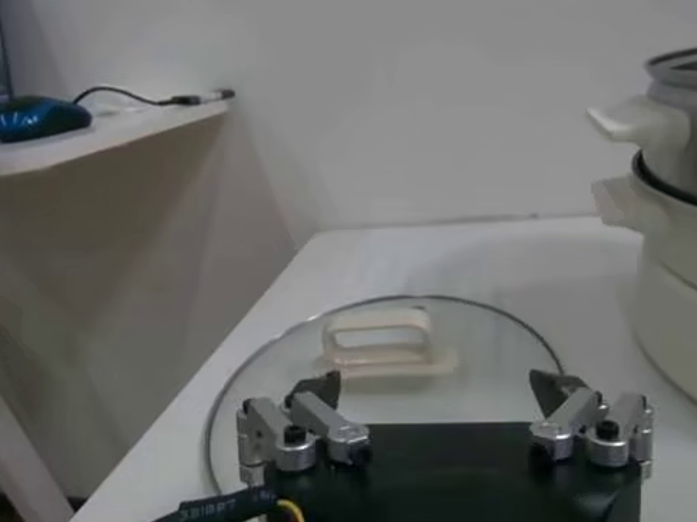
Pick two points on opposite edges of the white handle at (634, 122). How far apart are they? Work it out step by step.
Real size: about 5.6 cm
Edge pixels: (593, 122), (689, 122)
Size in pixels = 689 - 593 = 96 px
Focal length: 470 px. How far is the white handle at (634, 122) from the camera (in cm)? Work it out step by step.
Depth = focal length * real size / size in pixels = 470 * 5.6 / 96 = 27.4 cm
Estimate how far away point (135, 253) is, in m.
0.80
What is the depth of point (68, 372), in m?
0.95
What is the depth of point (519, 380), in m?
0.37
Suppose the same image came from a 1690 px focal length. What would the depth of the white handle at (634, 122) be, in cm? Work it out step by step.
Depth = focal length * real size / size in pixels = 1690 * 5.6 / 96 = 98.6 cm
